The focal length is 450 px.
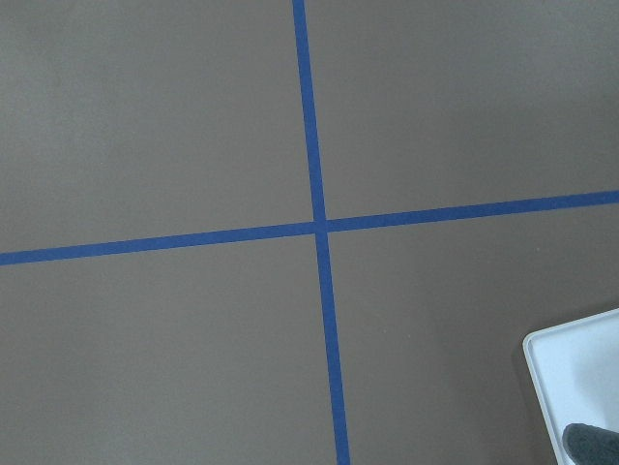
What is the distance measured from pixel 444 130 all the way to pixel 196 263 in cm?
22.8

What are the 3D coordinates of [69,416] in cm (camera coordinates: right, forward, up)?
(-19.3, 35.9, -14.5)

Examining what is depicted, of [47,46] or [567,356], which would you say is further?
[47,46]

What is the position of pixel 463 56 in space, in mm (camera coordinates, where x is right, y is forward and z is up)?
(126, 369, 146)

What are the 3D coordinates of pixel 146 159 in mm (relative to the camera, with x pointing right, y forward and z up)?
(-136, 375, 63)

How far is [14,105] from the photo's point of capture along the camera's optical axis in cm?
38.5

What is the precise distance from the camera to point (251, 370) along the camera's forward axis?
355 mm

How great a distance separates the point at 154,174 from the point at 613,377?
39.3cm

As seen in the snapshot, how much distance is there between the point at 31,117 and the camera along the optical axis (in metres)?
0.383

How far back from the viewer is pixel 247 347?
0.357 metres

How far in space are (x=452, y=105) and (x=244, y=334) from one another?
9.83 inches

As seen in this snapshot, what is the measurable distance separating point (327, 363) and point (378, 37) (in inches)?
10.60

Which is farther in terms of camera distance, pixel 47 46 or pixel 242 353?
pixel 47 46

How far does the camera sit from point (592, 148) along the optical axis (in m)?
0.357

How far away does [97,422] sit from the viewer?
358 mm

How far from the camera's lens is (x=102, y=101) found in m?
0.381

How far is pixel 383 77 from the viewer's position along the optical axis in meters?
0.370

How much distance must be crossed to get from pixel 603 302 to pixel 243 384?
28.6cm

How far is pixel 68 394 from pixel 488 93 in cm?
41.8

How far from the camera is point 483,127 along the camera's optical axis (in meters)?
0.363
